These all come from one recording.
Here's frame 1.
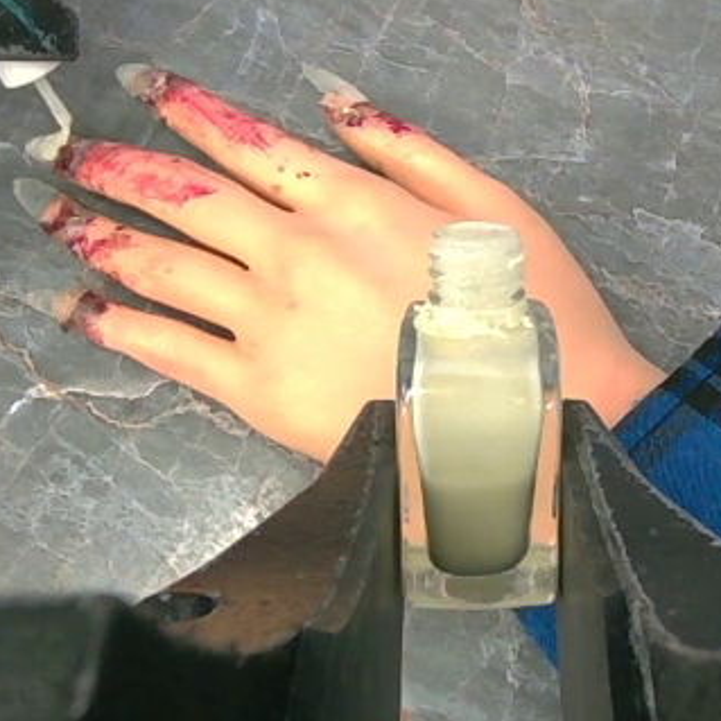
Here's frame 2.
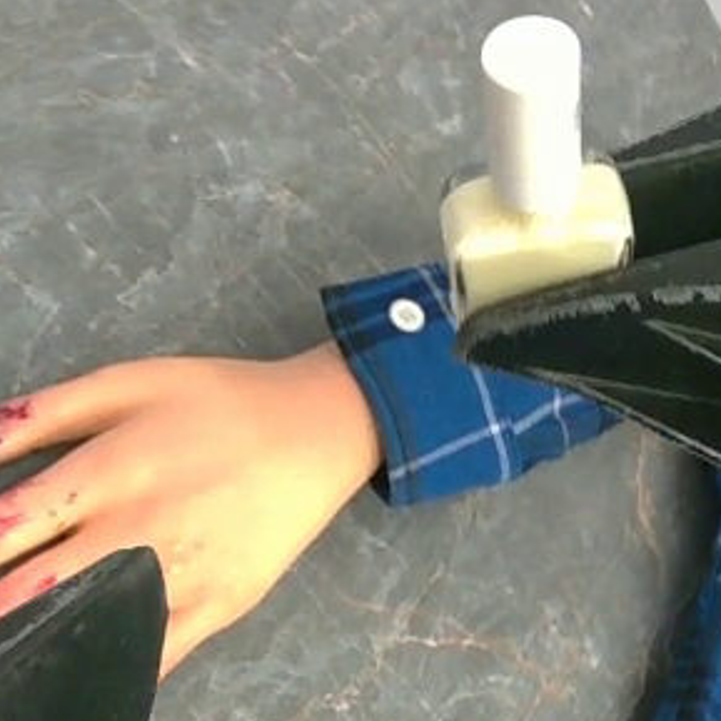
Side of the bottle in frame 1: right.
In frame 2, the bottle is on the right.
